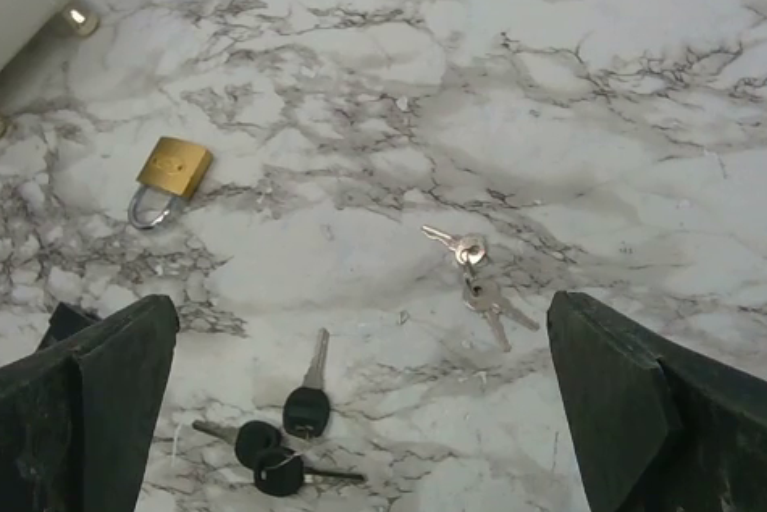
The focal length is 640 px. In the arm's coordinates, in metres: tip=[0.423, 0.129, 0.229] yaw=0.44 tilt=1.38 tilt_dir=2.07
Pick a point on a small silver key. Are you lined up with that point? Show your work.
Small silver key: pixel (481, 294)
Where the gripper would land if lowered vertically: (501, 444)
Error right in the image ≈ -0.003 m
Error up in the image ≈ 0.081 m
Image right, in the arm's axes = (cos(yaw), sin(yaw)) = (cos(0.44), sin(0.44)) = (0.905, 0.426)
Image up, in the arm's axes = (-sin(yaw), cos(yaw)) = (-0.426, 0.905)
Move = error right × image right + error up × image up = -0.003 × (0.905, 0.426) + 0.081 × (-0.426, 0.905) = (-0.037, 0.072) m
New position = tip + move = (0.423, 0.129) + (-0.037, 0.072) = (0.386, 0.201) m
Distance to move = √((-0.037)² + 0.072²) = 0.081 m
Lined up (within 0.02 m)? 0.081 ≥ 0.02, so no
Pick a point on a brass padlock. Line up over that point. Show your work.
Brass padlock: pixel (173, 170)
Where the gripper would land if lowered vertically: (501, 444)
Error right in the image ≈ -0.212 m
Error up in the image ≈ 0.198 m
Image right, in the arm's axes = (cos(yaw), sin(yaw)) = (cos(0.44), sin(0.44)) = (0.905, 0.426)
Image up, in the arm's axes = (-sin(yaw), cos(yaw)) = (-0.426, 0.905)
Move = error right × image right + error up × image up = -0.212 × (0.905, 0.426) + 0.198 × (-0.426, 0.905) = (-0.276, 0.089) m
New position = tip + move = (0.423, 0.129) + (-0.276, 0.089) = (0.147, 0.218) m
Distance to move = √((-0.276)² + 0.089²) = 0.290 m
Already lined up (within 0.02 m)? 0.290 ≥ 0.02, so no
